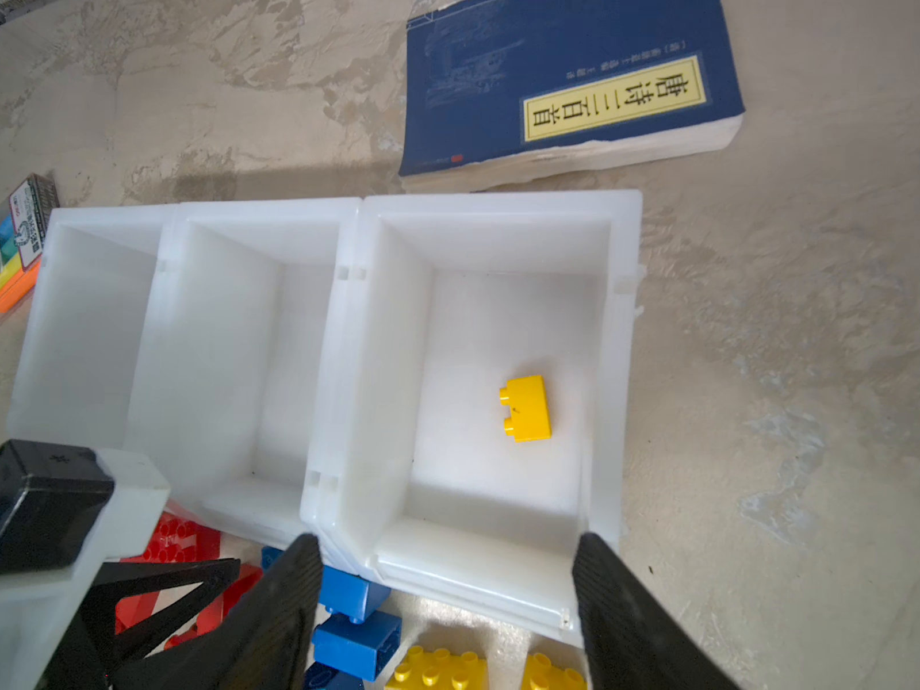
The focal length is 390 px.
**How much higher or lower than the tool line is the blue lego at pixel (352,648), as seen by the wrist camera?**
5.7 inches down in the wrist view.

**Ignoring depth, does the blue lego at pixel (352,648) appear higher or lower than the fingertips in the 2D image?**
In the 2D image, the blue lego at pixel (352,648) appears lower than the fingertips.

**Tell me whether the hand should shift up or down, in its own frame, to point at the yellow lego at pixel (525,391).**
In the gripper frame, the vertical direction toward the yellow lego at pixel (525,391) is down.

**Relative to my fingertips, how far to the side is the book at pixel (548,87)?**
Roughly 2.5 inches right.

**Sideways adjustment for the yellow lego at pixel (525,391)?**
1.7 inches right.

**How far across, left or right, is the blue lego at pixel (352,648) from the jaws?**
2.0 inches left to line up with the blue lego at pixel (352,648).

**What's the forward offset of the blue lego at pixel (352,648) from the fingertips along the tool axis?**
Estimated 2.2 inches.

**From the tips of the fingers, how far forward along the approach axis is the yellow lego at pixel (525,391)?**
Around 4.6 inches to go.

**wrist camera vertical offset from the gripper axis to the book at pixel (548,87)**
Jog 4.3 inches up.

